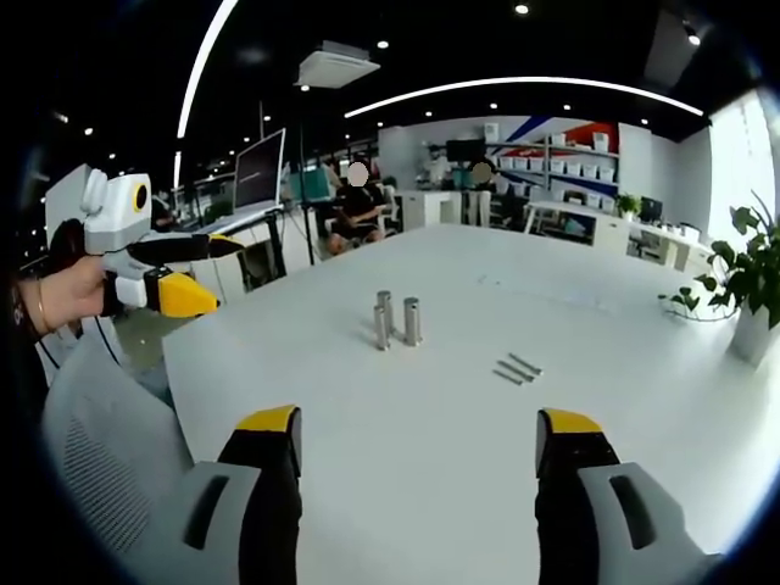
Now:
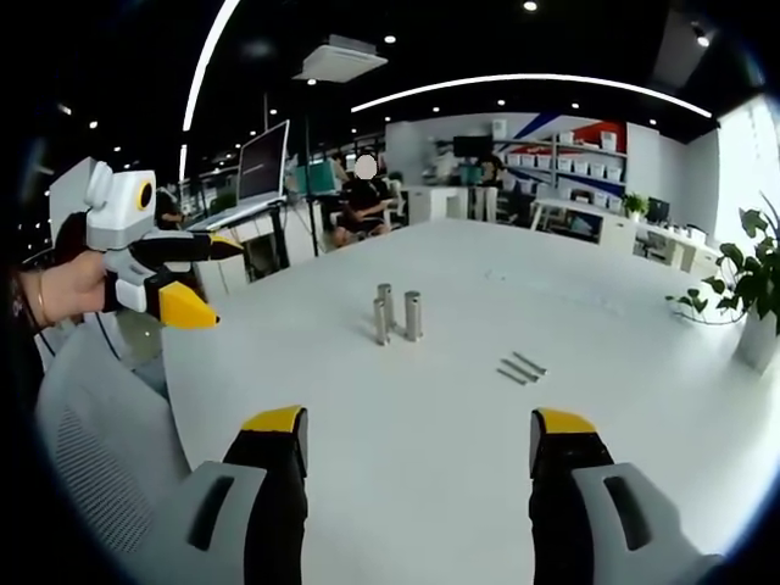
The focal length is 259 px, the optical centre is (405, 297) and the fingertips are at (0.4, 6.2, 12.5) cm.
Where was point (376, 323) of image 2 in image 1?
[376, 330]
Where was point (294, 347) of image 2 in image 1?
[295, 354]
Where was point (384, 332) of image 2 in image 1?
[384, 337]
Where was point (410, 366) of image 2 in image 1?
[409, 369]
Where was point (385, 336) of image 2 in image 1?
[386, 342]
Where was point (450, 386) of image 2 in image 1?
[449, 388]
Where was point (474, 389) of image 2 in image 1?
[472, 390]
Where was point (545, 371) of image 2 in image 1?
[540, 371]
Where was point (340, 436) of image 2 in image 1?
[343, 438]
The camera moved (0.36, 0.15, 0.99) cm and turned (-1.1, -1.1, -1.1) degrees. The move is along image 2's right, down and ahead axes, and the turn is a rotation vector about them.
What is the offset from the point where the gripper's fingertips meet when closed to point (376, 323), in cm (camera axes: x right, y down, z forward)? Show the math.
Same point in image 1: (376, 330)
Lens distortion: small
Without the rotation = (376, 330) rotated by (1.1, 1.1, 1.1) degrees = (381, 324)
Disparity in x = 381 − 376 = 5 px, too small to triangulate
Depth by eye ≈ 32.8 cm
Right of the camera ≈ -3.8 cm
Down from the camera ≈ 3.4 cm
Offset = (right, down, depth) − fingertips = (-3.8, 3.4, 32.8) − (0.4, 6.2, 12.5) = (-4.2, -2.8, 20.3) cm
Between the fingers? no
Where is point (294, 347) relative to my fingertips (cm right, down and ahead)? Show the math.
Same point in image 1: (295, 354)
Lens distortion: small
Without the rotation = (295, 354) rotated by (1.1, 1.1, 1.1) degrees = (300, 346)
Disparity in x = 300 − 294 = 6 px, too small to triangulate
Depth by eye ≈ 32.6 cm
Right of the camera ≈ -15.2 cm
Down from the camera ≈ 6.9 cm
Offset = (right, down, depth) − fingertips = (-15.2, 6.9, 32.6) − (0.4, 6.2, 12.5) = (-15.6, 0.7, 20.1) cm
Between the fingers? no
